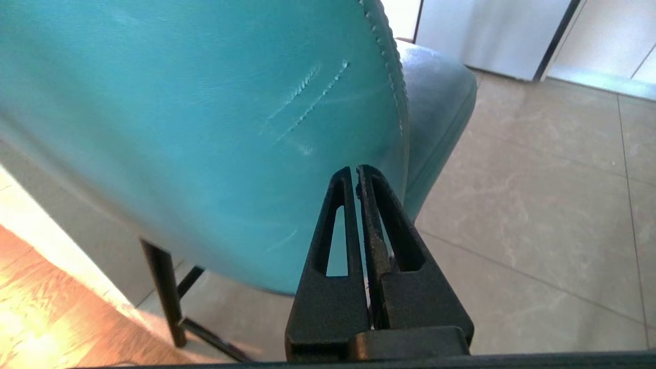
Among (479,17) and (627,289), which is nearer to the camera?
(627,289)

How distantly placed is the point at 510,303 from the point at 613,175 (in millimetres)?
731

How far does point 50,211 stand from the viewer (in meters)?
0.550

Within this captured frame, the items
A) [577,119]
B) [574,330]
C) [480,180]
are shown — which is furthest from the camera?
[577,119]

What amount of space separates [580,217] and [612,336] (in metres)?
0.382

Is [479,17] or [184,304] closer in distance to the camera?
[184,304]

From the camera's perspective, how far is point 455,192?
1092 millimetres

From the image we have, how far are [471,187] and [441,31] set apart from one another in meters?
0.958

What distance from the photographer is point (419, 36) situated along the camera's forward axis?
171.9 cm

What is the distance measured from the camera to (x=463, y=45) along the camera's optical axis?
1642 mm

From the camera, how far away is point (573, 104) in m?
1.487

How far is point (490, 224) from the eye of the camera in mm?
1004

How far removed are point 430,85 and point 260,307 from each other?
2.187 feet

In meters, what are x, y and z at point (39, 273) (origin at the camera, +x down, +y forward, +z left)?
(0.231, 0.855, 0.761)

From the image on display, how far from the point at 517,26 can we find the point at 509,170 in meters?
0.764

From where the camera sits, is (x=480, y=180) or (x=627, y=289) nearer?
(x=627, y=289)

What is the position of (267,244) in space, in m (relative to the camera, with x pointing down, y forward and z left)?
(0.031, 0.170, 0.032)

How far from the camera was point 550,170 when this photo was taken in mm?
1177

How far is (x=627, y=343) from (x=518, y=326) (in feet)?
0.788

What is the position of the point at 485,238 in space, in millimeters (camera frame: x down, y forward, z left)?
(155, 967, -458)

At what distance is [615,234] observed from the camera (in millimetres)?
981

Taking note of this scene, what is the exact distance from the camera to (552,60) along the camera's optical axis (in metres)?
1.538

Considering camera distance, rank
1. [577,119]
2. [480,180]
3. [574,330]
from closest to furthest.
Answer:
1. [574,330]
2. [480,180]
3. [577,119]
